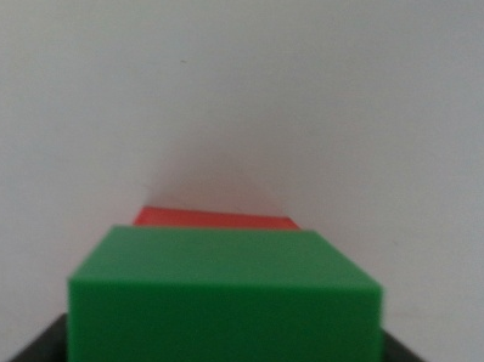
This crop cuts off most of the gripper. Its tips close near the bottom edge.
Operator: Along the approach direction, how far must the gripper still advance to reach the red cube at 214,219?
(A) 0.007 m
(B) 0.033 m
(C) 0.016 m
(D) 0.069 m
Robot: D
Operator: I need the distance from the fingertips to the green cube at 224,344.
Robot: 0.029 m
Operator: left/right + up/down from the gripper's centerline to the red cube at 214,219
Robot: right: 0.004 m, up: 0.005 m
